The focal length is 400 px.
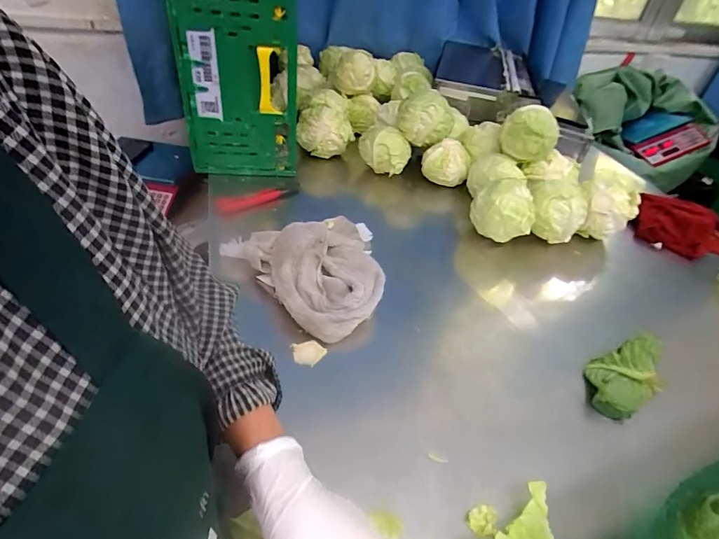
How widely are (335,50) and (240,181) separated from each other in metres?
0.636

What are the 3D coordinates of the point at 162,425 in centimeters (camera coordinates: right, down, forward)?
(-10.0, 7.9, 20.3)

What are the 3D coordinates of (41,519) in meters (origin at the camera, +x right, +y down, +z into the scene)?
(-0.116, 0.091, 0.146)

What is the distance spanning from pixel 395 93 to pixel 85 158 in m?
1.073

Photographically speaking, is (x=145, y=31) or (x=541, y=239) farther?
(x=145, y=31)

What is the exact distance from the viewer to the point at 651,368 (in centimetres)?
55.6

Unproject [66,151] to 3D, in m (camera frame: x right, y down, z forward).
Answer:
(-0.137, -0.055, 0.187)

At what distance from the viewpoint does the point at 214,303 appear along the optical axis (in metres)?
0.346

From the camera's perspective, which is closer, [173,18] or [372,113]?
[173,18]

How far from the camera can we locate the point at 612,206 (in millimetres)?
767

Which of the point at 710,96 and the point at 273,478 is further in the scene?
the point at 710,96

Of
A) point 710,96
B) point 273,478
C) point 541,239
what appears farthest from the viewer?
point 710,96

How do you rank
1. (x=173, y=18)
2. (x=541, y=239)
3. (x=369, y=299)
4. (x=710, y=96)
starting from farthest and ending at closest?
1. (x=710, y=96)
2. (x=541, y=239)
3. (x=173, y=18)
4. (x=369, y=299)

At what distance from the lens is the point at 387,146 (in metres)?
0.860

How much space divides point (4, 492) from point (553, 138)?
92.2 centimetres

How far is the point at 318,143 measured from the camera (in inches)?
35.70

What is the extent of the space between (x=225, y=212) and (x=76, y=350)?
644 mm

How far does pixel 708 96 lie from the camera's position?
1.853 meters

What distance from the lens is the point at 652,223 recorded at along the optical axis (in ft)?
2.817

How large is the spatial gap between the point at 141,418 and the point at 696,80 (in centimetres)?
242.8

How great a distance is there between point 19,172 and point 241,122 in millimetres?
706

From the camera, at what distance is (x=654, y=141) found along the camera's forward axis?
1.584 metres

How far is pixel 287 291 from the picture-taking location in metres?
0.565
